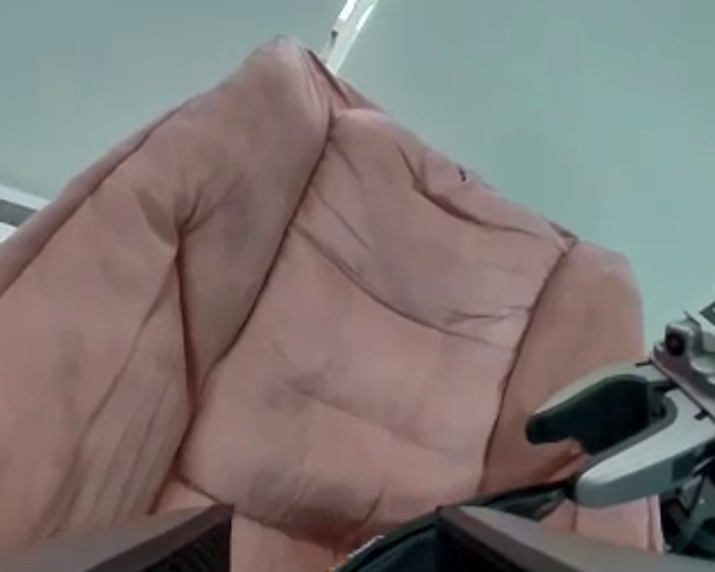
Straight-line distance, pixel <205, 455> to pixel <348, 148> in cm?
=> Going straight from pixel <205, 455> to pixel <348, 148> covers 37.3 cm.
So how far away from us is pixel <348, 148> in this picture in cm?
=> Seen from the camera, pixel <348, 148> lies at a depth of 40.5 cm.
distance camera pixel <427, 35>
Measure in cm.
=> Looking through the camera, pixel <427, 35> is about 54.8 cm away.
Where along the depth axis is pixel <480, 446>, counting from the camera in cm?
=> The photo places pixel <480, 446> at a depth of 39.0 cm.
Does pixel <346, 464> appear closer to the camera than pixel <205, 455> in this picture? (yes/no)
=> no
